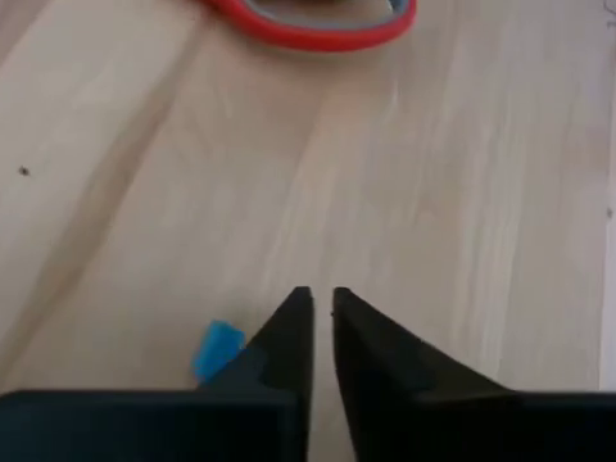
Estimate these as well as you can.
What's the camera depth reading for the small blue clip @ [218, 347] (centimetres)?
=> 11.8
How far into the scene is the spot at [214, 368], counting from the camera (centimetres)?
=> 11.6
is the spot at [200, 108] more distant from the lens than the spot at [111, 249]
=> Yes
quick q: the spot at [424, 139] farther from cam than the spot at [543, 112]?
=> No
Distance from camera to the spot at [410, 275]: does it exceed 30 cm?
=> No
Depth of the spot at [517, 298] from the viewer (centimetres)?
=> 16.5
